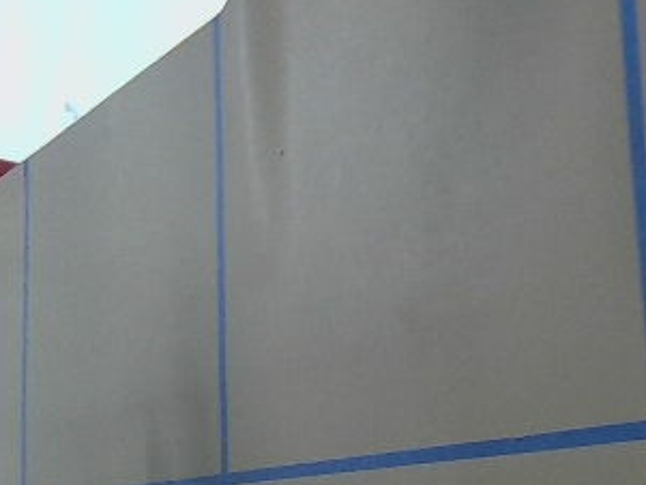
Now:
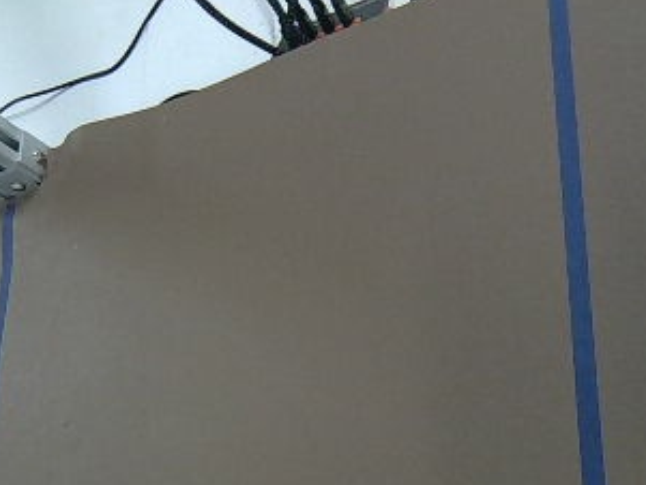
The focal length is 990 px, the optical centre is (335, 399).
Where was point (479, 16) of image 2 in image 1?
out of view
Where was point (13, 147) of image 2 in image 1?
out of view
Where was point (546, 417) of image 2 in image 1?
out of view
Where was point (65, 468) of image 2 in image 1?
out of view
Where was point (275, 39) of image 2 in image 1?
out of view
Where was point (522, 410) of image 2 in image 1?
out of view
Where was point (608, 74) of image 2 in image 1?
out of view
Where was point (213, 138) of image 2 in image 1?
out of view
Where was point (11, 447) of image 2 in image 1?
out of view
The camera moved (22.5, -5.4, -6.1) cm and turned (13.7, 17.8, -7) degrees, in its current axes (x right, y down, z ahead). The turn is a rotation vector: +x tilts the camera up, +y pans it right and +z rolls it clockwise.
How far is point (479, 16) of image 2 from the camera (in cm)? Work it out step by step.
Match in image 1: out of view, so can't triangulate
Estimated depth ≈ 53.6 cm
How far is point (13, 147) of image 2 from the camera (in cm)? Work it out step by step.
Match in image 1: out of view, so can't triangulate
Estimated depth ≈ 67.7 cm
